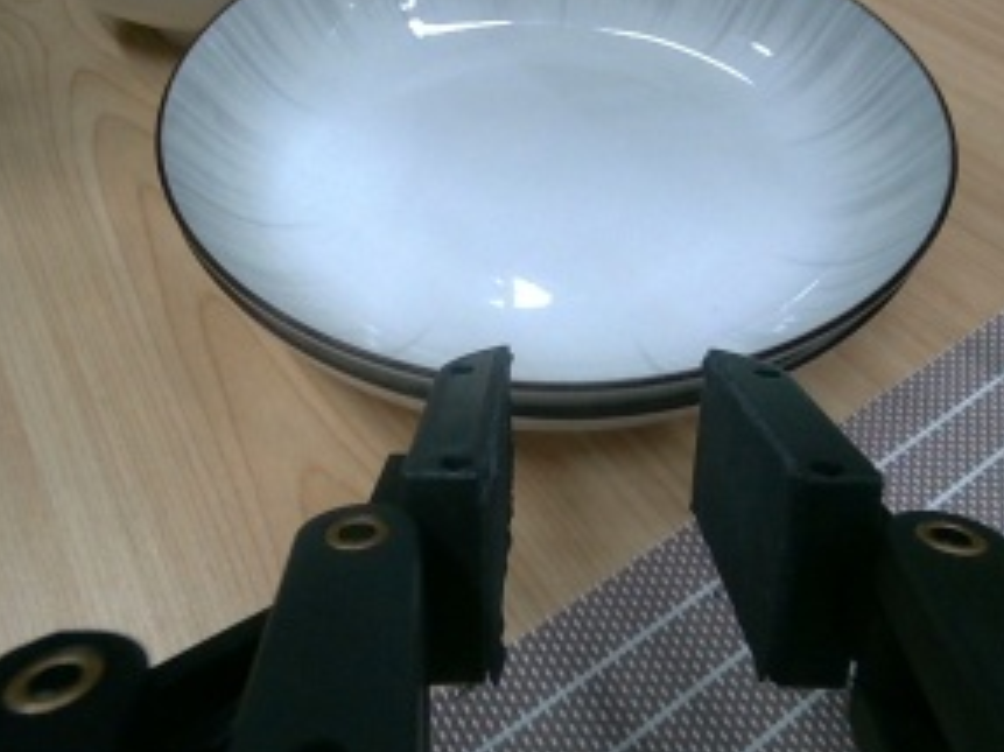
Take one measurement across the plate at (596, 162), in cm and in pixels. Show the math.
Actual size ~ 16.0 cm
Edges: (169, 190), (949, 190)
Apparent size = 949 - 169 = 780 px
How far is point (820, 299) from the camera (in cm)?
15.8
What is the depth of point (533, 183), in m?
0.196
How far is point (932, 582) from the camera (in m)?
0.062
